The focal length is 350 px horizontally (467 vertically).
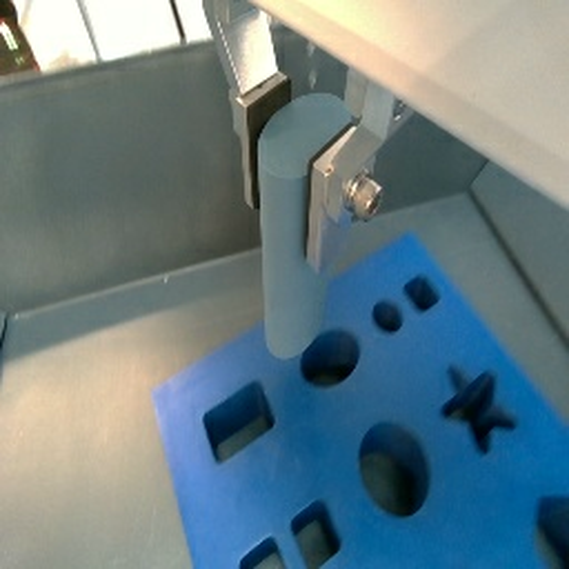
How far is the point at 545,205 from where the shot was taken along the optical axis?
1.051 ft

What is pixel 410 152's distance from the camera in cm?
34.6

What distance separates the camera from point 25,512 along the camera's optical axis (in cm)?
25.2

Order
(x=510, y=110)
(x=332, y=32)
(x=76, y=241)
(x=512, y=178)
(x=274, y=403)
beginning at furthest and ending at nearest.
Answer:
(x=512, y=178)
(x=76, y=241)
(x=274, y=403)
(x=332, y=32)
(x=510, y=110)

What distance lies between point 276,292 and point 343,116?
6.6cm

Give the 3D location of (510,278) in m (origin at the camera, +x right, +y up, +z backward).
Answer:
(0.223, 0.004, -0.330)

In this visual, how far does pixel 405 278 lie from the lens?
10.78 inches

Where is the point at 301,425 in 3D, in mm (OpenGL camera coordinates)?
(15, -69, -224)

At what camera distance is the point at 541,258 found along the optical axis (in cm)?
31.7

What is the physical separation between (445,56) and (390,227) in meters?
0.313

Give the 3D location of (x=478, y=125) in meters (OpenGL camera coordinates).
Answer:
(0.038, 0.022, -0.065)

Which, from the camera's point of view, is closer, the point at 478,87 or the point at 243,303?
the point at 478,87

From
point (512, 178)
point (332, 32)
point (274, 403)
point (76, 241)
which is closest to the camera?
point (332, 32)

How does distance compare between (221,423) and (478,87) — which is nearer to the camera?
(478,87)

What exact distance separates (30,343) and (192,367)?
184 millimetres

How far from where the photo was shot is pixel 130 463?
26.5 centimetres

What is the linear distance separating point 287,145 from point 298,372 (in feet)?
0.476

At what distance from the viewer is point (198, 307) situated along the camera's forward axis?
329 mm

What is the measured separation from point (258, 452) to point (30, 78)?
263 mm

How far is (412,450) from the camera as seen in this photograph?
0.226m

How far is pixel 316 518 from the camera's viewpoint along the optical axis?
228 mm

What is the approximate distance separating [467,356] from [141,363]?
0.261 meters

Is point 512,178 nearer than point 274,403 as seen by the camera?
No
